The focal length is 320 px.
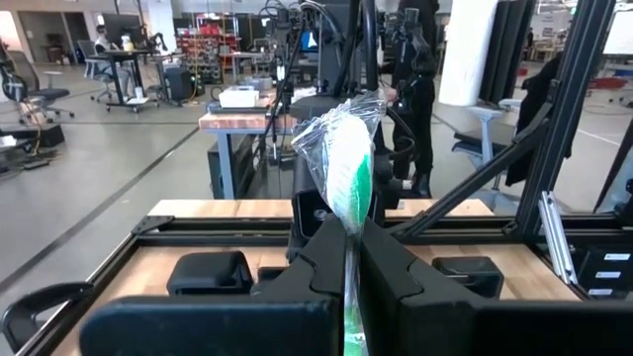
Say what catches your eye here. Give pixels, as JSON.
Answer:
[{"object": "green toothbrush", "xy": [348, 168]}]

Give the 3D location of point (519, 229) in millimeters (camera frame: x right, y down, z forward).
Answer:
(384, 94, 608)

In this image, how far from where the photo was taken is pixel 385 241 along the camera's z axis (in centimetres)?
8.5

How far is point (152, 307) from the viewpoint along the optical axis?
3.4cm

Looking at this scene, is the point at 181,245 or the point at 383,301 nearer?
the point at 383,301

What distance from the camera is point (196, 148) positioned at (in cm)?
396.9

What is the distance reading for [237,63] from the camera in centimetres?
536.8

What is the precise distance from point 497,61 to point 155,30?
17.888 ft

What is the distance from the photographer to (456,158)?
10.856ft

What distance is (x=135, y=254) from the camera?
0.585 metres

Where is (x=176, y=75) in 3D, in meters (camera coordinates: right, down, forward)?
(-2.370, -1.753, 5.307)

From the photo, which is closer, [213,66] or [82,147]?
[82,147]

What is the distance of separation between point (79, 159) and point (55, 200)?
1058 mm

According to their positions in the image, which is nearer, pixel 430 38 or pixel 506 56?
pixel 430 38

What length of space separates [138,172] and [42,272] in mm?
1537

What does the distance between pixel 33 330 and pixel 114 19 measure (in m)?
5.767

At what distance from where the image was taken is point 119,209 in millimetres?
2660

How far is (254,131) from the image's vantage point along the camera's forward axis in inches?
64.04
